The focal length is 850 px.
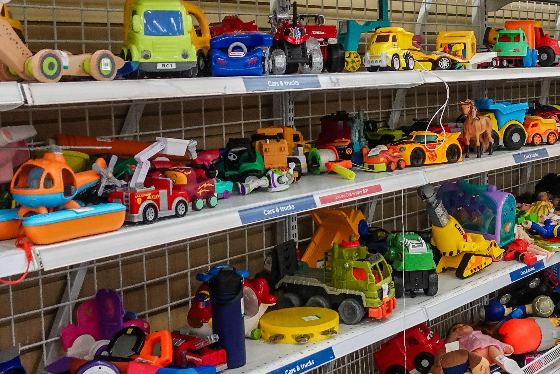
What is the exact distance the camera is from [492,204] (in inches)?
141

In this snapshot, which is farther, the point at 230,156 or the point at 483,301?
the point at 483,301

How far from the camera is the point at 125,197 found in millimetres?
2204

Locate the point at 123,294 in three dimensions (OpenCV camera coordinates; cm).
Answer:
(-50, 35, 285)

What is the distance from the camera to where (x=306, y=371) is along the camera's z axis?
312cm

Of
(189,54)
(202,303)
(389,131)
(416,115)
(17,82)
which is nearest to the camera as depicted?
(17,82)

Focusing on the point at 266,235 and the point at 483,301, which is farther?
the point at 483,301

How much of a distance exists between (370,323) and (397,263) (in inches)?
13.3

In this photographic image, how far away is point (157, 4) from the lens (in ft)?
7.51

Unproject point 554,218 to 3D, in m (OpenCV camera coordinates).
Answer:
(1.33, 0.15, 3.99)

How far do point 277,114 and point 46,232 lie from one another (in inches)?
54.1

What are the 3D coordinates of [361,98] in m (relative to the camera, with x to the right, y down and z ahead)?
(0.36, -0.39, 3.67)

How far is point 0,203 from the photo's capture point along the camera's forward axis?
2.18 metres

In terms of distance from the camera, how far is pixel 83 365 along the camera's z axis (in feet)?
7.55

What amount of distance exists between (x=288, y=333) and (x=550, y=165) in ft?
9.40

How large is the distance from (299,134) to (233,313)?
2.46 ft

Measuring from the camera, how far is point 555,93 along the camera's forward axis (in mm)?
4854

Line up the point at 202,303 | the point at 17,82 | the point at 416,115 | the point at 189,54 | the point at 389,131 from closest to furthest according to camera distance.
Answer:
the point at 17,82
the point at 189,54
the point at 202,303
the point at 389,131
the point at 416,115

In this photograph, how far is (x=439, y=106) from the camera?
162 inches

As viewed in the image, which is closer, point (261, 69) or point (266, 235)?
point (261, 69)

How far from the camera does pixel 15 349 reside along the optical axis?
2.49 meters

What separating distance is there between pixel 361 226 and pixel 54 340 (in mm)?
1157

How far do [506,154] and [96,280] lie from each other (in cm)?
171
